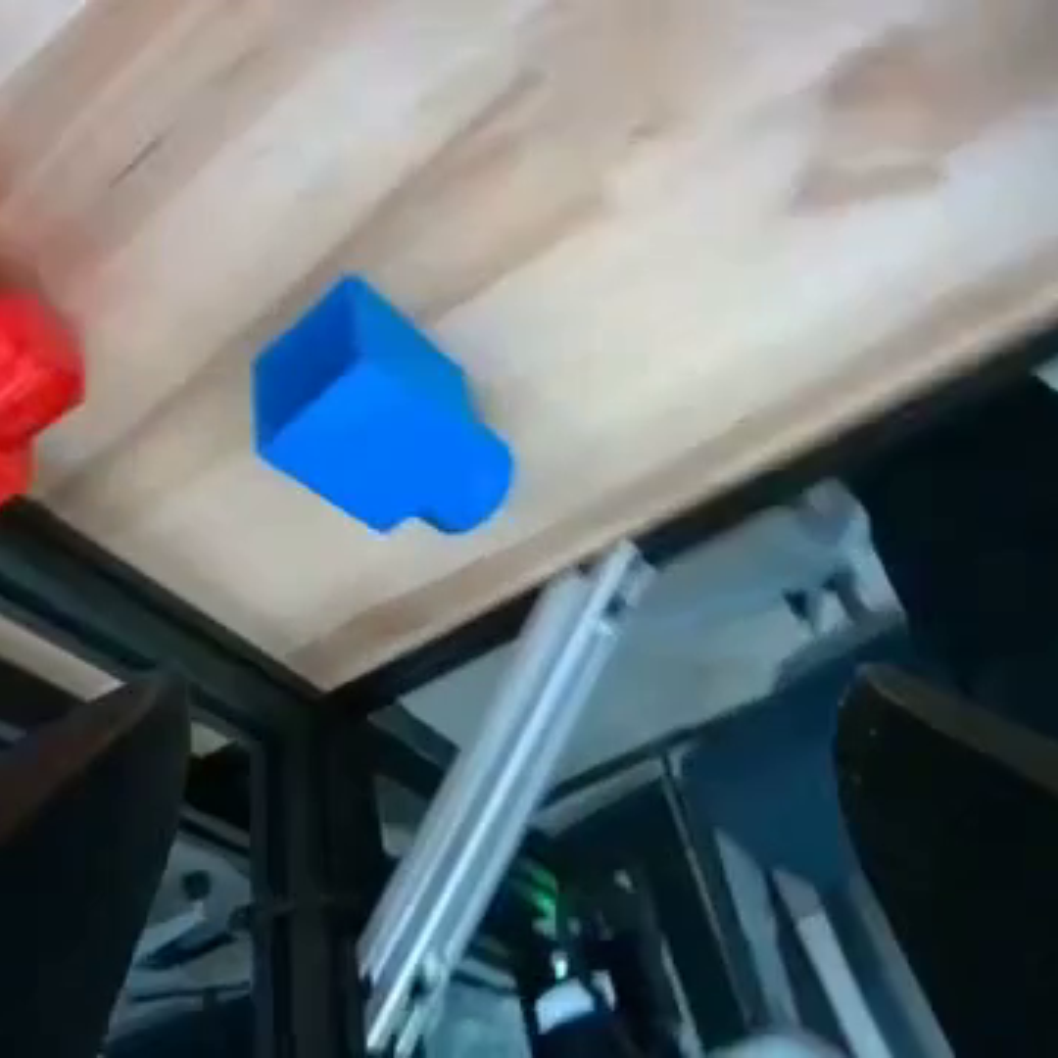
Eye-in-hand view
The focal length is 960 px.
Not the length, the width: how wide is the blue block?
Looks like 4.3 cm.
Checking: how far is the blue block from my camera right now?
About 19.8 cm.
